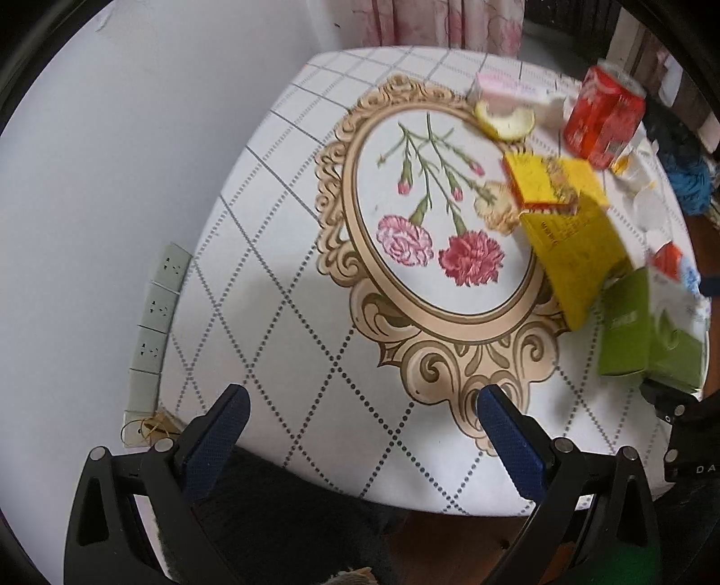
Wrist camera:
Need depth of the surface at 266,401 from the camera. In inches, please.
7.3in
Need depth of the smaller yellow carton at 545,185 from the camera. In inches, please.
7.0in
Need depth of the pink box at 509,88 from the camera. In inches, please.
7.5in
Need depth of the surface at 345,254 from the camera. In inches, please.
8.1in
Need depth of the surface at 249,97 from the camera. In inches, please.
21.3in
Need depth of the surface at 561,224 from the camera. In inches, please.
5.8in
